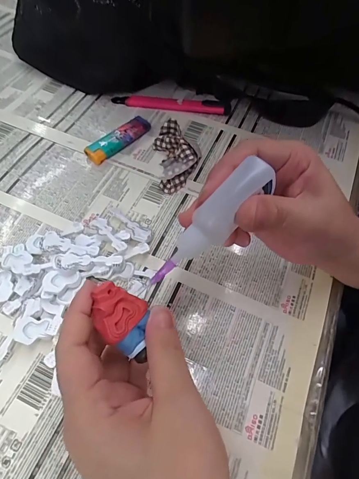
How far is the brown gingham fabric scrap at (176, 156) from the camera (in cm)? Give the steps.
Edge pixels: (171, 118), (171, 194)
Real size: about 7.6 cm
Size in pixels = 194 - 118 = 76 px
Focal length: about 300 px
Distance = focal length * real size / size in pixels = 300 * 7.6 / 76 = 30.0 cm
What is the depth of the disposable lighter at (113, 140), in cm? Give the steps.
Edge pixels: (88, 158), (147, 120)
Real size: about 7.5 cm
Size in pixels = sqrt((147 - 88)^2 + (158 - 120)^2) = 70 px
Distance = focal length * real size / size in pixels = 300 * 7.5 / 70 = 32.1 cm
